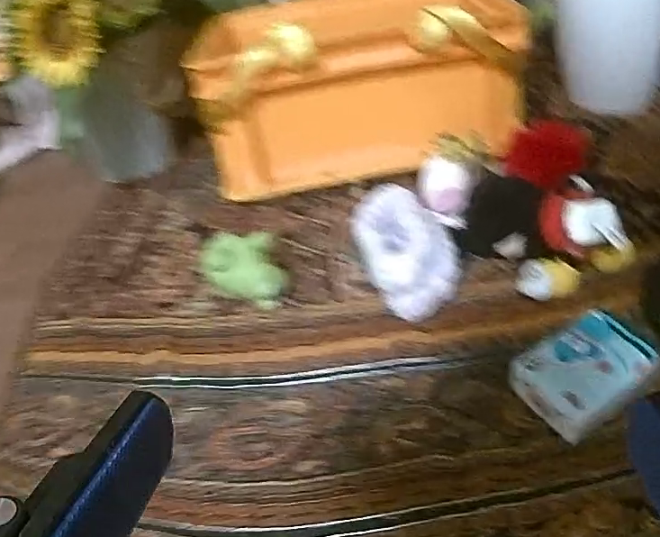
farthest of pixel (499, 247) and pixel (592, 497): Pixel (499, 247)
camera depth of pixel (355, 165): 0.51 m
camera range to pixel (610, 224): 0.31 m
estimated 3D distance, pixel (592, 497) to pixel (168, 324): 0.31 m
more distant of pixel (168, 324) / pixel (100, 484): Pixel (168, 324)
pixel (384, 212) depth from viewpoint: 0.37 m
